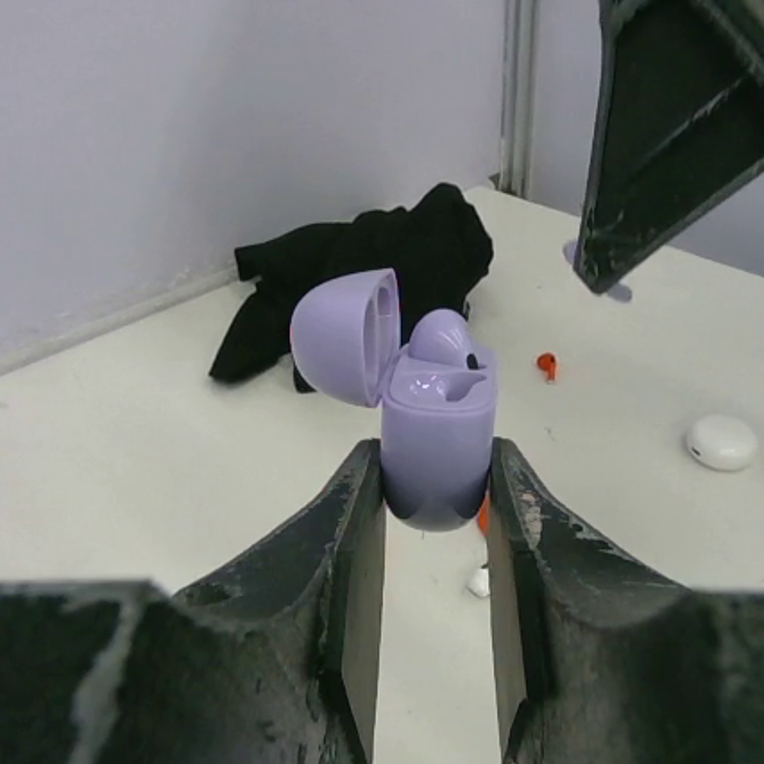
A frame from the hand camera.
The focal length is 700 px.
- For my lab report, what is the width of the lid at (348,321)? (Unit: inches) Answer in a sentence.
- The width of the lid at (348,321) is 0.8 in.
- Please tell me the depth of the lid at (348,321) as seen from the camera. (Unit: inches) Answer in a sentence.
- In this image, the depth of the lid at (348,321) is roughly 4.7 in.
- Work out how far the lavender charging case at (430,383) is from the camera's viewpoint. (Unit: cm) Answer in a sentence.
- The distance from the camera to the lavender charging case at (430,383) is 12.1 cm.
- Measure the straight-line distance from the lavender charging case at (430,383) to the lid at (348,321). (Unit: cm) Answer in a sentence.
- The lid at (348,321) lies at a distance from the lavender charging case at (430,383) of about 1.8 cm.
